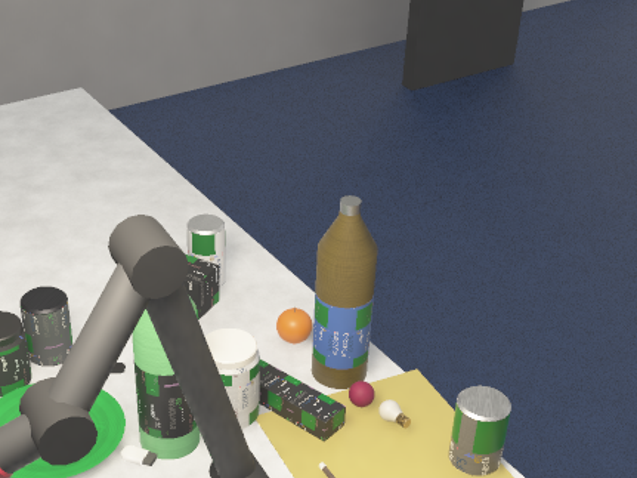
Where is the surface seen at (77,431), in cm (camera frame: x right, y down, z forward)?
(-24.0, 19.1, 102.0)

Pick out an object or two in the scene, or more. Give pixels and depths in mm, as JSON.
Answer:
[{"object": "box", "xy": [299, 403], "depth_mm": 1525}, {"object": "can", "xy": [479, 431], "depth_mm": 1421}, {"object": "bottle", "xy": [343, 299], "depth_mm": 1530}]

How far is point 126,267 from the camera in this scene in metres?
1.035

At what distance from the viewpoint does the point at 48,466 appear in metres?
1.434

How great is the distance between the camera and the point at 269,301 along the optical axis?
5.949ft

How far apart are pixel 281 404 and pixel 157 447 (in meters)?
0.199

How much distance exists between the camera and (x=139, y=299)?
104.3 centimetres

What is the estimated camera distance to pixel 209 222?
5.883 ft

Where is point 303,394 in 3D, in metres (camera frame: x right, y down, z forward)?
(-0.022, 0.231, 1.543)

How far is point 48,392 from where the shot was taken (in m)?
1.035

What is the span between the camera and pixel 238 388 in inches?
58.14

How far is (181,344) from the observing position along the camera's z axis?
111.4 cm
